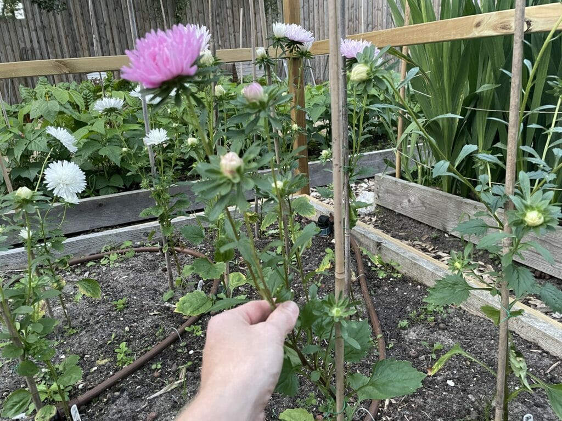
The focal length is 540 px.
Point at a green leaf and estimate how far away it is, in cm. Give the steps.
Pixel: (392, 380)
Edges: (357, 390), (423, 373)
Apparent size = sqrt((423 - 357)^2 + (390 - 373)^2) = 68 px
Actual size: about 9.6 cm
Depth = focal length * actual size / apparent size = 540 * 9.6 / 68 = 76.2 cm
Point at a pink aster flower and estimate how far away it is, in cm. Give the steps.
Pixel: (166, 55)
Edges: (123, 76), (207, 33)
Apparent size = sqrt((207 - 123)^2 + (76 - 33)^2) = 94 px
Actual size: about 9.0 cm
Depth = focal length * actual size / apparent size = 540 * 9.0 / 94 = 51.7 cm
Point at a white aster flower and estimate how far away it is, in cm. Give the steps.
Pixel: (65, 180)
Edges: (49, 164), (80, 192)
Apparent size = sqrt((80 - 49)^2 + (192 - 164)^2) = 42 px
Actual size: about 8.3 cm
Depth = focal length * actual size / apparent size = 540 * 8.3 / 42 = 106.7 cm
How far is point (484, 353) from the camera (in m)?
0.980
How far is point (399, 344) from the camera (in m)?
1.037
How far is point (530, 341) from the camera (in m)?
0.995
